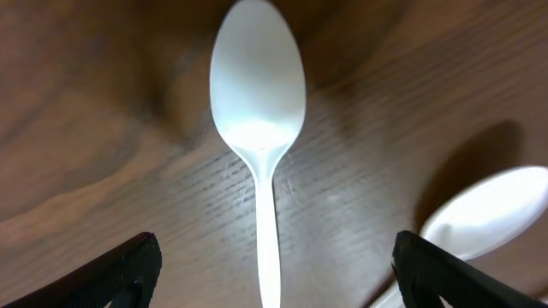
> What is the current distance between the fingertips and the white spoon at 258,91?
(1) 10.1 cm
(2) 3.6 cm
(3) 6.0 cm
3
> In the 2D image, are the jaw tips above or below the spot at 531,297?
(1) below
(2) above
2
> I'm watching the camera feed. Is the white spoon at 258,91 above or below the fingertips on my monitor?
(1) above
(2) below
1
